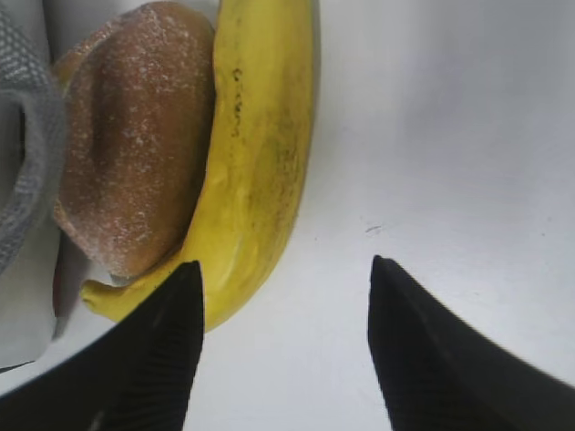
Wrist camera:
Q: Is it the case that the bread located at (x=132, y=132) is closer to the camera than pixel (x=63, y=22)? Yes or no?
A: Yes
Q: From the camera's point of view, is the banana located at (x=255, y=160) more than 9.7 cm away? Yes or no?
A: Yes
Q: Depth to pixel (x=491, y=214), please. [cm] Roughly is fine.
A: Estimated at 17 cm.
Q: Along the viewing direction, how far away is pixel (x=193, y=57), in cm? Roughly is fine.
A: Depth: 17 cm.
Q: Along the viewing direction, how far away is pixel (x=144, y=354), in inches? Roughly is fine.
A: Estimated at 3 in.
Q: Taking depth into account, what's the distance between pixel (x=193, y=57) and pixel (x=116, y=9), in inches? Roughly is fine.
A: Estimated: 3 in.
